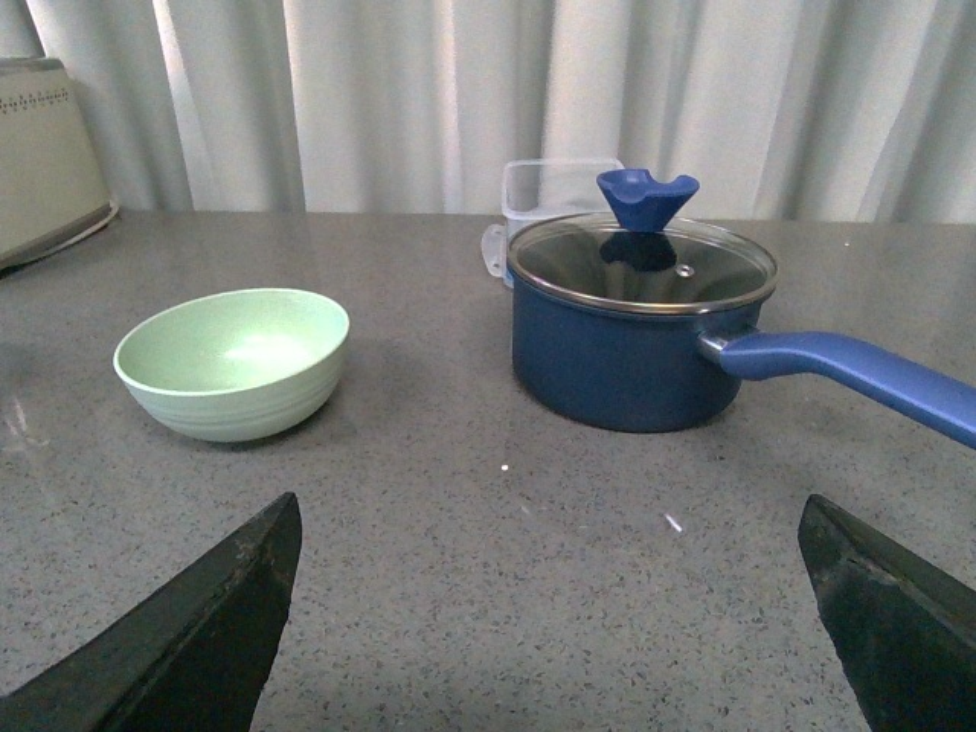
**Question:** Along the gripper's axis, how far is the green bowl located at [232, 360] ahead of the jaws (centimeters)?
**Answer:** 29.7 centimeters

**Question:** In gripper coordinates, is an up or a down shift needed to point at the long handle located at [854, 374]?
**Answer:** Down

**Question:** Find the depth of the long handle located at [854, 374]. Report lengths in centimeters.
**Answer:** 26.4 centimeters

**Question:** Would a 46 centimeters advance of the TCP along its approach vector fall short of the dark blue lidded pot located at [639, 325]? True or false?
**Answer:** False

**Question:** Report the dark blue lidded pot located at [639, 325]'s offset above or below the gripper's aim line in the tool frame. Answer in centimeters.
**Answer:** Down by 7.5 centimeters

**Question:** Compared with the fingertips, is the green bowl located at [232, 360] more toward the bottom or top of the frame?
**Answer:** Top

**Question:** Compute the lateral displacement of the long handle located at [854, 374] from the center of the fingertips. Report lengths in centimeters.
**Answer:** Right by 15.2 centimeters

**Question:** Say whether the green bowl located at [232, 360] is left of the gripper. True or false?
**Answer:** True

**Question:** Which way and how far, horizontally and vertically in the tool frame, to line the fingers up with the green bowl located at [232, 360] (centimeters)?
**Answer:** Left by 18.9 centimeters, then down by 13.6 centimeters

